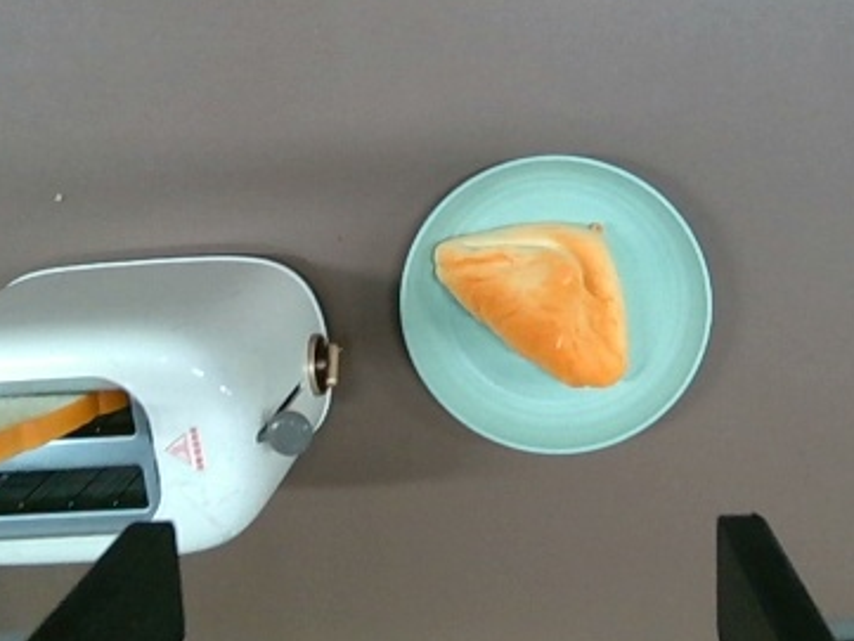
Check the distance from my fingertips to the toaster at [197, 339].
about 35.6 cm

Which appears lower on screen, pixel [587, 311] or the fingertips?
the fingertips

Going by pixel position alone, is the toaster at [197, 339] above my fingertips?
yes

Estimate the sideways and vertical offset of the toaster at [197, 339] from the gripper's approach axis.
left 15.7 cm, down 6.1 cm

